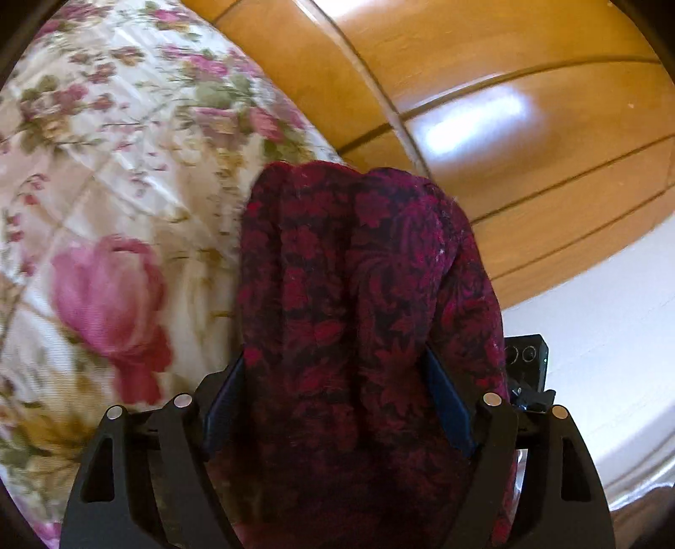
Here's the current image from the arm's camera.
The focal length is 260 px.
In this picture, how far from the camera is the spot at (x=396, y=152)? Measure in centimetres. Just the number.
52.1
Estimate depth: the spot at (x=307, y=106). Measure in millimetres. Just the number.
425
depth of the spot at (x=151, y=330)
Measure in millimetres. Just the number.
83
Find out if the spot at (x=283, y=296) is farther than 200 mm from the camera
no
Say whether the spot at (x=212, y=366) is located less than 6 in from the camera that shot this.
yes
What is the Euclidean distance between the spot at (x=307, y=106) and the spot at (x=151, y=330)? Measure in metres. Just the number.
0.499
